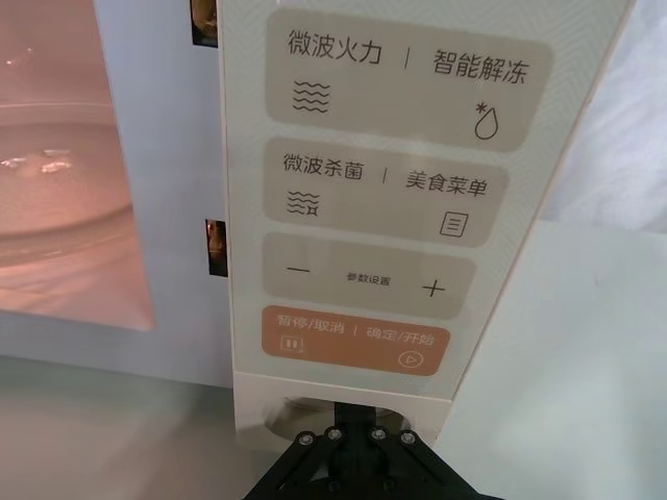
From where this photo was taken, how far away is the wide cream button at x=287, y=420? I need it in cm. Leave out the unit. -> 16.2
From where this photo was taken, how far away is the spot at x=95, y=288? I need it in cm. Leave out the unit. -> 20.2
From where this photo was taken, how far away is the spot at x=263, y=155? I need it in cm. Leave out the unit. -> 9.8
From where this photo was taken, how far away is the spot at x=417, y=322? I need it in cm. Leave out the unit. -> 12.3
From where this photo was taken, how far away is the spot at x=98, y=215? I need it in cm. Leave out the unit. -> 25.1
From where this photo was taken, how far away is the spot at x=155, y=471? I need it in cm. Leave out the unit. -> 17.5
